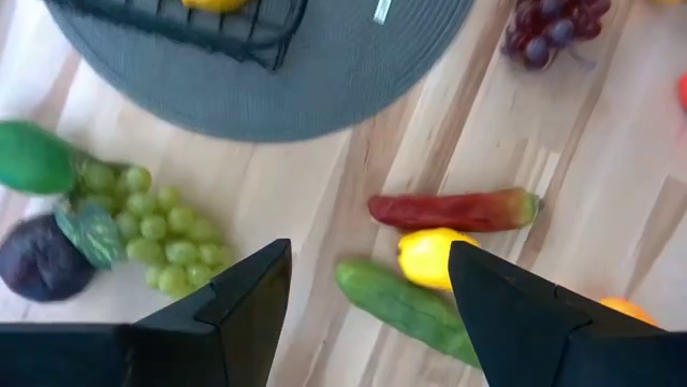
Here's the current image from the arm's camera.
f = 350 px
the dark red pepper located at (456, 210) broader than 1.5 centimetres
yes
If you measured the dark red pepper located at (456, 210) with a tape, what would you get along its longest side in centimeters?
12.9 centimetres
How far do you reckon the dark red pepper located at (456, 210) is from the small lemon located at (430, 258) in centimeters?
4.3 centimetres
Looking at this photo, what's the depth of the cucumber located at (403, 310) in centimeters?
26.4 centimetres
